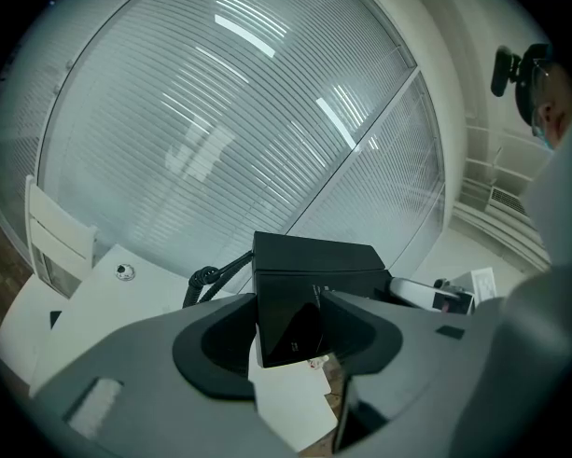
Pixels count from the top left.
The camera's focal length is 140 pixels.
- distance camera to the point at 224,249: 20 inches
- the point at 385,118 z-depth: 19 inches
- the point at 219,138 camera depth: 13 inches
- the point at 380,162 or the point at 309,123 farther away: the point at 380,162
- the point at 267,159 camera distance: 16 inches
